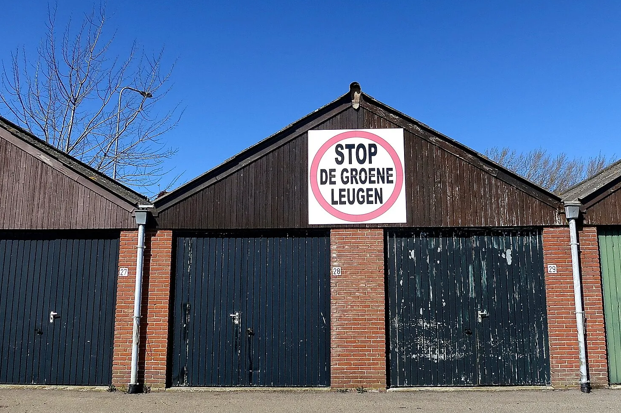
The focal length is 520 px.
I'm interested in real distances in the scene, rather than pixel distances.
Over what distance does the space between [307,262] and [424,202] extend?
250 cm

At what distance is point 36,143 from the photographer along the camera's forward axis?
10957 millimetres

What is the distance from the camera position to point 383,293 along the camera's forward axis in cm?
955

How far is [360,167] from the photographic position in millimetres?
9923

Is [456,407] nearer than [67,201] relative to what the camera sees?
Yes

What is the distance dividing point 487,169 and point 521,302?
2.58 metres

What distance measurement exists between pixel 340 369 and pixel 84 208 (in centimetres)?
576

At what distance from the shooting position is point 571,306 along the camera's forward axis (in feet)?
30.6

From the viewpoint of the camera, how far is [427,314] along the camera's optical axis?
9596mm

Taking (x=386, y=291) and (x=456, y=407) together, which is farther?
(x=386, y=291)

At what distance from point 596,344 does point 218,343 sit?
691 cm

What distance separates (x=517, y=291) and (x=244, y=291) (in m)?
5.13

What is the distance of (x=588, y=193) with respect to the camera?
31.7ft

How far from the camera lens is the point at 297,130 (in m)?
10.1

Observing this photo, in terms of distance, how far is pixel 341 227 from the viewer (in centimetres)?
983

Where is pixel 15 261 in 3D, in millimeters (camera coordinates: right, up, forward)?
(-5748, -1065, 10407)

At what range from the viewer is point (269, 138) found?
10053 mm

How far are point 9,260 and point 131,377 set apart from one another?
3454 mm

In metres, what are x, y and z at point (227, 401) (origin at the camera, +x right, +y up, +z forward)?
(-1.36, -3.22, 8.71)

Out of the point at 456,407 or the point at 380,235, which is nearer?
the point at 456,407

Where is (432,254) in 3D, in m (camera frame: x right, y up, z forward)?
(2.33, -0.92, 9.77)
